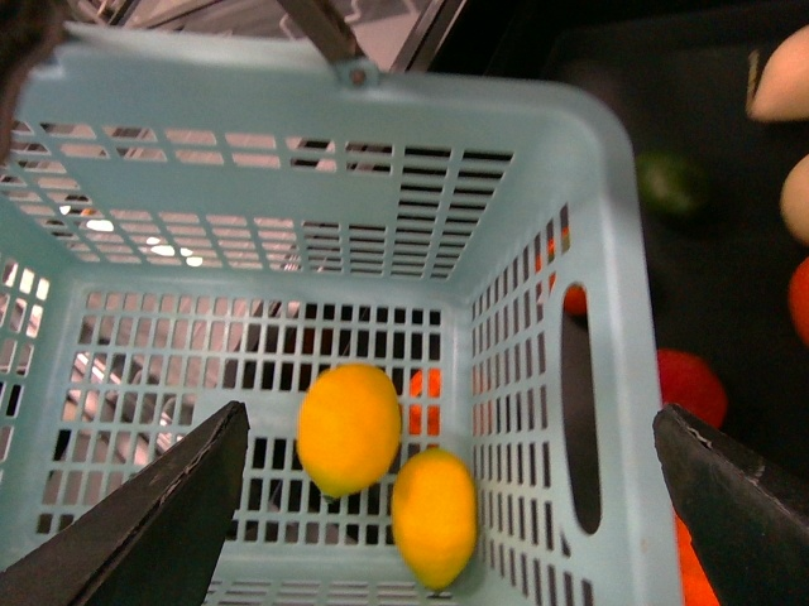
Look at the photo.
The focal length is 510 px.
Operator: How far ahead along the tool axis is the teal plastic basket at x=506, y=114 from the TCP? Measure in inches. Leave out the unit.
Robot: 5.9
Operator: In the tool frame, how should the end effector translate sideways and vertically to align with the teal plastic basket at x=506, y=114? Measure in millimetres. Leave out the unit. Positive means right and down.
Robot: [+35, -35]
